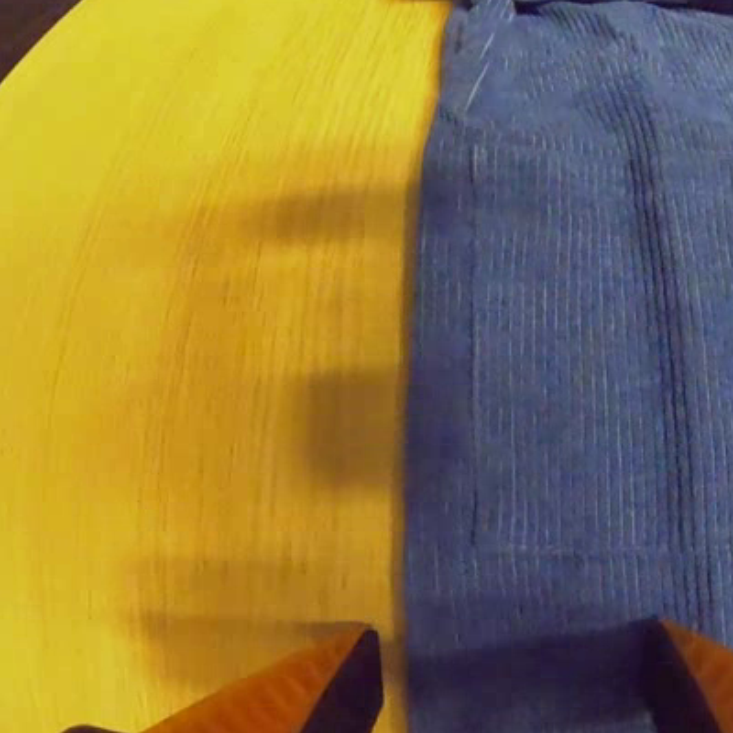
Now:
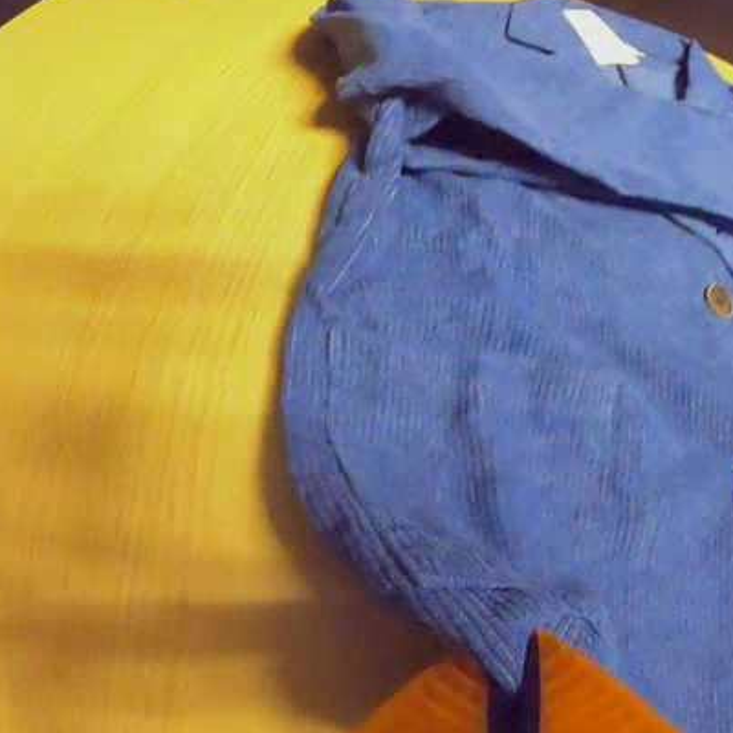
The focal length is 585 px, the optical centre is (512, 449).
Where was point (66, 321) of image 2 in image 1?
[181, 214]
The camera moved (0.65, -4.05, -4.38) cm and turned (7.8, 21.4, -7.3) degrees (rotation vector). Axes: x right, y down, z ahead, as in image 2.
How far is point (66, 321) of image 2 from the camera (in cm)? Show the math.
Match in image 1: (181, 214)
Lens distortion: too large to triangulate
Depth ≈ 18.3 cm
